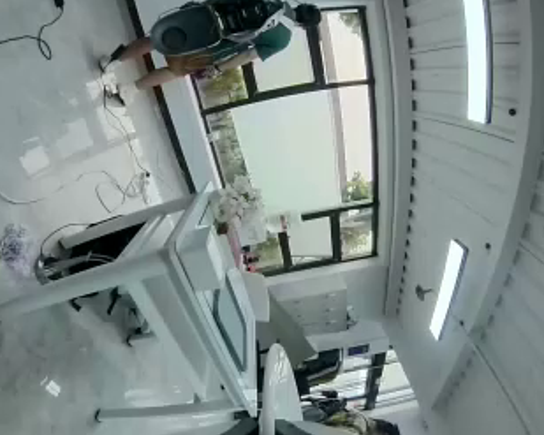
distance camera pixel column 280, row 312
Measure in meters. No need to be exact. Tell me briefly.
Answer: 3.6 m, roughly.
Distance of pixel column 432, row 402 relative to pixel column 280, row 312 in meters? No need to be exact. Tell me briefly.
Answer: 2.6 m or so.
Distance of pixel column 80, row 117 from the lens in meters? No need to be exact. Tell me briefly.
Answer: That's 1.5 m.
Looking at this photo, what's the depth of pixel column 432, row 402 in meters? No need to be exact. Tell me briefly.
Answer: It's 2.8 m away.
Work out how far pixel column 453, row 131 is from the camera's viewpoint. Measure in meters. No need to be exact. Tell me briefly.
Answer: 2.5 m or so.
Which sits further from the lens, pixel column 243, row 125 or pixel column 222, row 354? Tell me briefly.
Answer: Probably pixel column 243, row 125.
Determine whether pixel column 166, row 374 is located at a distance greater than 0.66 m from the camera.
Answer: Yes
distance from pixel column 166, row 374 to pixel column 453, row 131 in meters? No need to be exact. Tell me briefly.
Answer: Looks like 3.4 m.
